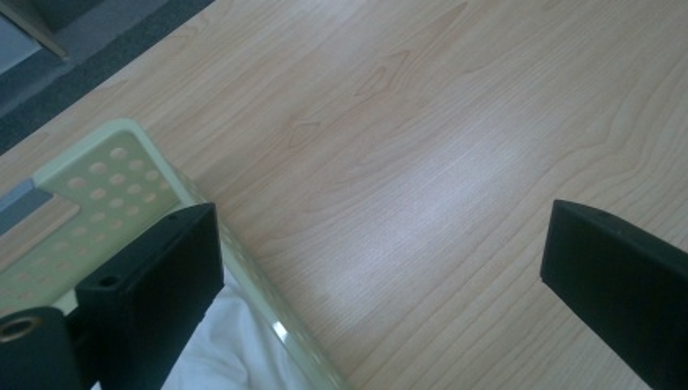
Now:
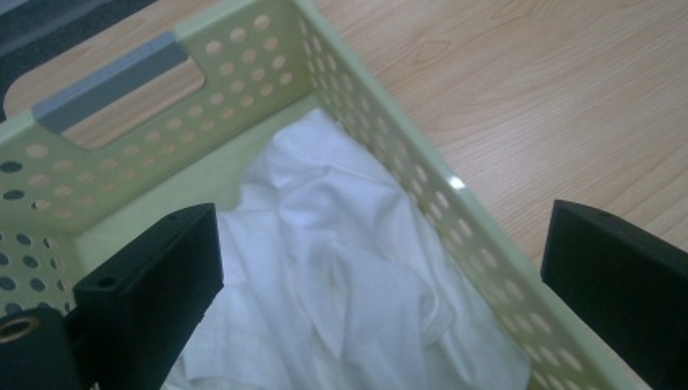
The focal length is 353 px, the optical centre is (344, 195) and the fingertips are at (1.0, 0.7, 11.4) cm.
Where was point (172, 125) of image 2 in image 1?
[59, 247]
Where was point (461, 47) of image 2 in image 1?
[329, 127]
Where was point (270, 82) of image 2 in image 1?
[150, 191]
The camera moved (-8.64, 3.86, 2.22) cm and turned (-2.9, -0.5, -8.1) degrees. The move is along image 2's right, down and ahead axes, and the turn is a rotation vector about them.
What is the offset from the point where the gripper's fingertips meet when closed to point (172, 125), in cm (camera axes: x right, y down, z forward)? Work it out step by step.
Same point in image 1: (59, 247)
Lens distortion: small
Corrected for the turn = (59, 247) rotated by (2.9, 0.5, 8.1) degrees = (62, 189)
Parallax in x = 62 - 172 = -110 px
Pixels from centre = 62 - 344 = -282 px
Depth = (focal length * move right - pixels from centre * move ahead) / parallax = (353 * (-8.64) - (-282) * 2.22) / (-110) = (-3049.92 - (-626.04)) / (-110) = -2423.88 / (-110) = 22.0 cm
Right of the camera = (x - centre x) * depth / focal length = (172 - 344) * 22.0 / 353 = -10.7 cm
Down from the camera = (y - centre y) * depth / focal length = (125 - 195) * 22.0 / 353 = -4.4 cm
Offset = (right, down, depth) - fingertips = (-10.7, -4.4, 22.0) - (1.0, 0.7, 11.4) = (-11.7, -5.1, 10.6) cm
Would the fingertips close on that exact spot? no
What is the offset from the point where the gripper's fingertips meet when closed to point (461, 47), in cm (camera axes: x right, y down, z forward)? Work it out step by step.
Same point in image 1: (329, 127)
Lens distortion: small
Corrected for the turn = (329, 127) rotated by (2.9, 0.5, 8.1) degrees = (343, 107)
Parallax in x = 343 - 461 = -118 px
Pixels from centre = 343 - 344 = -1 px
Depth = (focal length * move right - pixels from centre * move ahead) / parallax = (353 * (-8.64) - (-1) * 2.22) / (-118) = (-3049.92 - (-2.22)) / (-118) = -3047.7 / (-118) = 25.8 cm
Right of the camera = (x - centre x) * depth / focal length = (461 - 344) * 25.8 / 353 = 8.6 cm
Down from the camera = (y - centre y) * depth / focal length = (47 - 195) * 25.8 / 353 = -10.8 cm
Offset = (right, down, depth) - fingertips = (8.6, -10.8, 25.8) - (1.0, 0.7, 11.4) = (7.6, -11.5, 14.4) cm
Would the fingertips close on that exact spot? no
